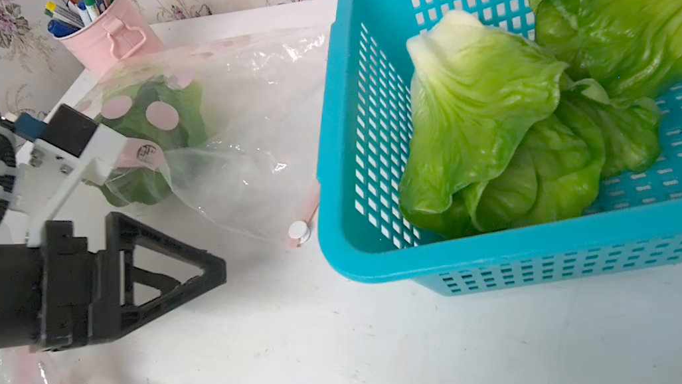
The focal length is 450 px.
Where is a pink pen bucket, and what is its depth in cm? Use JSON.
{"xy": [117, 36], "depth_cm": 52.1}
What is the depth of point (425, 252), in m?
0.21
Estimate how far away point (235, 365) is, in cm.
32.6
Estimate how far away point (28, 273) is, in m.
0.25
